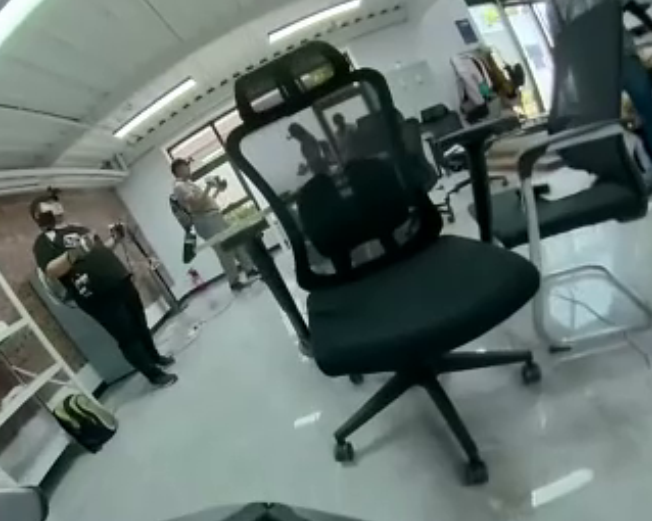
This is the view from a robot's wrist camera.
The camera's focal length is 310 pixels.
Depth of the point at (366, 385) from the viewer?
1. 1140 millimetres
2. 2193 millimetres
1
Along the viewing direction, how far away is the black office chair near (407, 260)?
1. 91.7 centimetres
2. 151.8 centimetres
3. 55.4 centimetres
1
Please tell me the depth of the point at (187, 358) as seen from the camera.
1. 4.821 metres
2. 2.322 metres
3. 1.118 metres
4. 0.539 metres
2
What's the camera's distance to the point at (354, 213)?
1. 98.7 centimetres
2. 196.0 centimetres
1
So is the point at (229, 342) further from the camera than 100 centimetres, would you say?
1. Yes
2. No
1
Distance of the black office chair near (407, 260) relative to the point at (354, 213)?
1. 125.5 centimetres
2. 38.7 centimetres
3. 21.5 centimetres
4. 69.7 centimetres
3
